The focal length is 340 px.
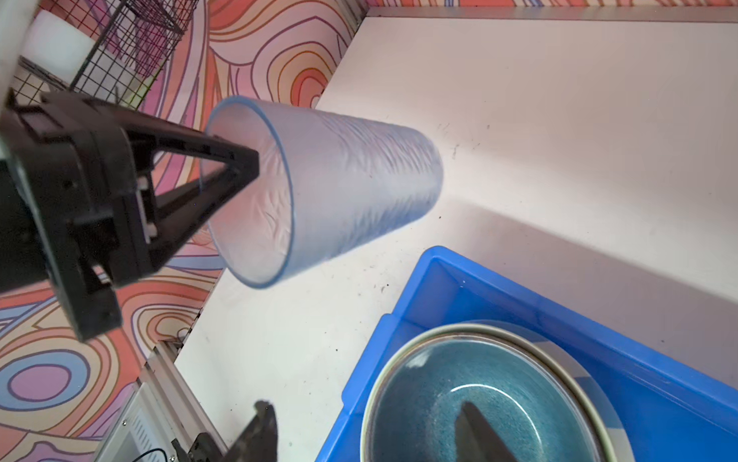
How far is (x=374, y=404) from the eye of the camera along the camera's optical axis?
0.790 ft

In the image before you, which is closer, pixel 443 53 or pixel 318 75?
pixel 443 53

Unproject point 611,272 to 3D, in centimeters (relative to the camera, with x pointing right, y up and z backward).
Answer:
(23.7, -3.8, -33.0)

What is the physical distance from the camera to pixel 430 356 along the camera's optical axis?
0.800 ft

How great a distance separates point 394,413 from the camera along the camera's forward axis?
0.815ft

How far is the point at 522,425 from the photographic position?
0.799ft

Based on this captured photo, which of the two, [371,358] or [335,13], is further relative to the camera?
[335,13]

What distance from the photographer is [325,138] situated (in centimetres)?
16.2

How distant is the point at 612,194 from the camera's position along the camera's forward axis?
1.155 ft

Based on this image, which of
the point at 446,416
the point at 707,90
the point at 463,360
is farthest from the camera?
the point at 707,90

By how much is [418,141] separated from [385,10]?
534mm

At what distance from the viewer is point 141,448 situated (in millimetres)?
559

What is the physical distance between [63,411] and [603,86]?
0.910m

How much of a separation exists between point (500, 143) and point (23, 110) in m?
0.433

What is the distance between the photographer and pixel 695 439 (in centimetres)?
26.4

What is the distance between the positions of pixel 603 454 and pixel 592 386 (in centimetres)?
10.1

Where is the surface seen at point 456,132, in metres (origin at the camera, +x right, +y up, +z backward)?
(0.121, 0.129, -0.469)

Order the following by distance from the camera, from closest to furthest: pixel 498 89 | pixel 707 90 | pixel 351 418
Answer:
1. pixel 351 418
2. pixel 707 90
3. pixel 498 89

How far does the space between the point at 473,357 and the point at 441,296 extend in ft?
0.395

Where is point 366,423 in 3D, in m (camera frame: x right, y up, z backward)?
(-0.002, -0.128, -0.238)

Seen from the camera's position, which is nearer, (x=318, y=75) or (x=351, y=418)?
(x=351, y=418)

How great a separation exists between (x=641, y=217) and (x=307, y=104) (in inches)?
23.32

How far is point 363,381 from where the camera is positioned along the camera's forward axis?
0.312 m
